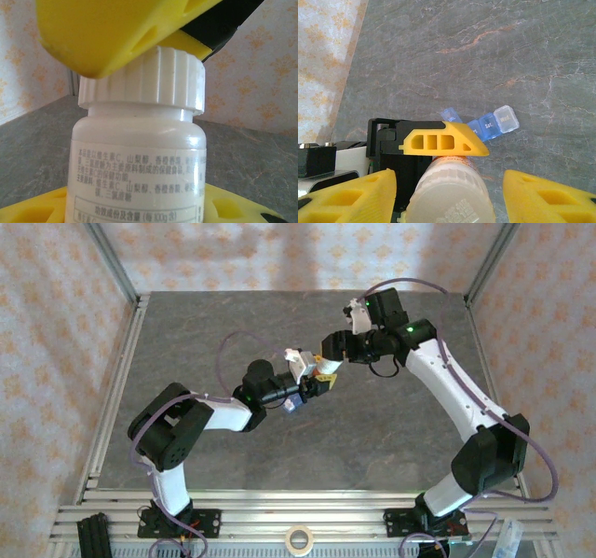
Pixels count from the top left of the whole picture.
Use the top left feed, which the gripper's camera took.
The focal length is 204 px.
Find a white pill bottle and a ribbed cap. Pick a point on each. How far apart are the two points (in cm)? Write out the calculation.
White pill bottle: pixel (137, 146), depth ≈ 4.9 cm
Ribbed cap: pixel (143, 77), depth ≈ 5.1 cm
Gap in the image plane ≈ 1.7 cm
Depth gap = 5.1 - 4.9 = 0.2 cm
Total distance = √(gap in the image plane² + depth gap²) = √(1.7² + 0.2²) = 1.7 cm
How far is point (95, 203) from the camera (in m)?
0.05
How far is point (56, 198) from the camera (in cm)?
7.1
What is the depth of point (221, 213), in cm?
6.7
